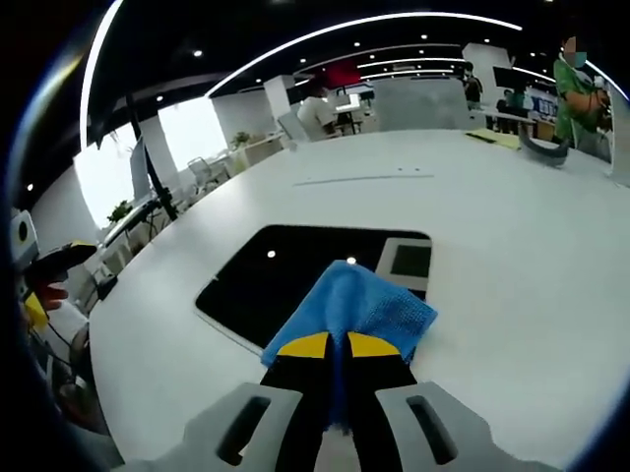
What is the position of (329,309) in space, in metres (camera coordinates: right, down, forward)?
(0.002, 0.044, 0.127)

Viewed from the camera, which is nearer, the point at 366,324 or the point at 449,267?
the point at 366,324

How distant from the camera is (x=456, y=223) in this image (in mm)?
204

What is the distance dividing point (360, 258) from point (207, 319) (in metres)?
0.169

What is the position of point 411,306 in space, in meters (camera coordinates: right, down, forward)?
(0.047, 0.036, 0.103)

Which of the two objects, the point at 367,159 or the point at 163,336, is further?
the point at 367,159

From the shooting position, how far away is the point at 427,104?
71.1cm

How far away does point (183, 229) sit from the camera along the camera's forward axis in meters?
0.451

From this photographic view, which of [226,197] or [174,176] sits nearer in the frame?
[226,197]

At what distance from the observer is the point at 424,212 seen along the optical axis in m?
0.237

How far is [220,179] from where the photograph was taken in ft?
12.004

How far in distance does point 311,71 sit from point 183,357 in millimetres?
7336

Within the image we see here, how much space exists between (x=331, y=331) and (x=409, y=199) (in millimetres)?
227

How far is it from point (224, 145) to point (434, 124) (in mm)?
5181

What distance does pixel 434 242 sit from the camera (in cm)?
19.0

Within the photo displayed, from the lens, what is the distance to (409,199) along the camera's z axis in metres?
0.273

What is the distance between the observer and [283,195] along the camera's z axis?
1.358ft
